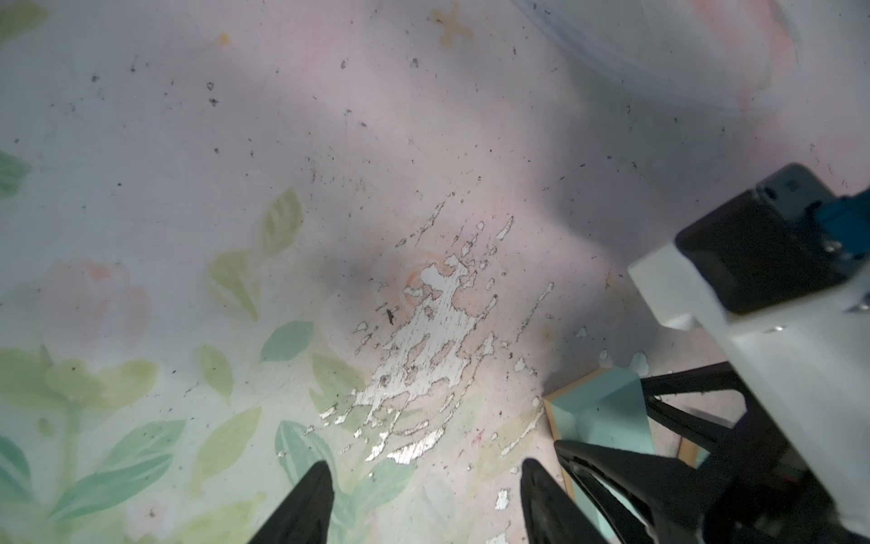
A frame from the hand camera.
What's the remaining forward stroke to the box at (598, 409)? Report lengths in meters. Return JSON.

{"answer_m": 0.059}

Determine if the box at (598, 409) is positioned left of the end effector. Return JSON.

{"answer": false}

